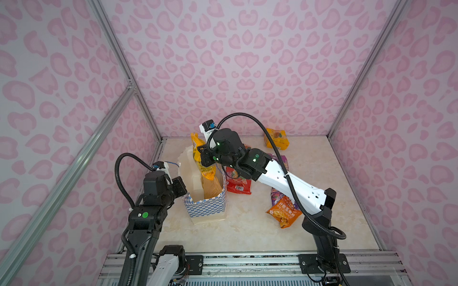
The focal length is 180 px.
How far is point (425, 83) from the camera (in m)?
0.655
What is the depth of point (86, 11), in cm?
66.7
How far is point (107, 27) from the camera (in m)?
0.737
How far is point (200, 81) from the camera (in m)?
0.961
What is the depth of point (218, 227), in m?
0.848
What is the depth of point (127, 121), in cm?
93.2
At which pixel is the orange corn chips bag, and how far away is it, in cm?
(284, 211), 85.1 cm
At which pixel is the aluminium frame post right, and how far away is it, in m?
(400, 4), 0.700 m
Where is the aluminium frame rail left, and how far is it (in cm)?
(97, 6), 68.4 cm
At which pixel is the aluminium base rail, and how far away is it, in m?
(288, 268), 0.745 m
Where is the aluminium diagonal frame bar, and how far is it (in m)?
(59, 194), 0.532 m
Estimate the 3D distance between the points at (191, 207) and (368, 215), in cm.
90.5
